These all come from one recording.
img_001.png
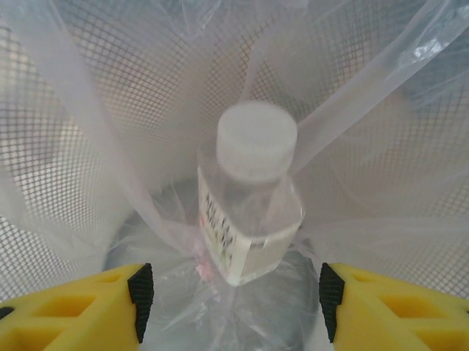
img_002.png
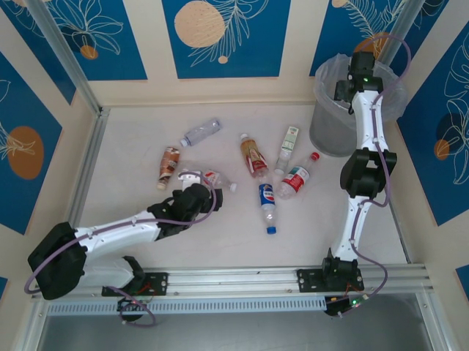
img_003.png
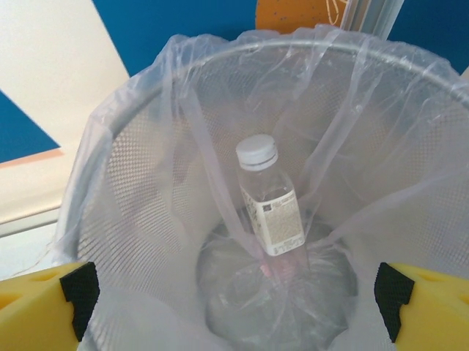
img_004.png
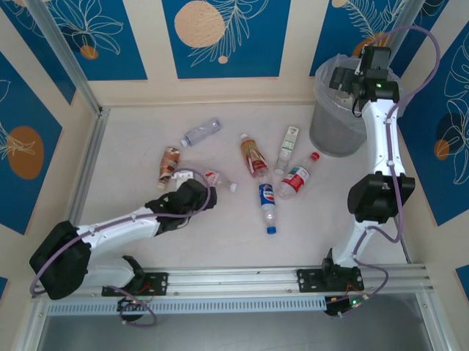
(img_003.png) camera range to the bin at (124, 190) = 19.7 centimeters
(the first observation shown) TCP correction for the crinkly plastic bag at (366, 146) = right 7.5 centimeters; up 1.2 centimeters
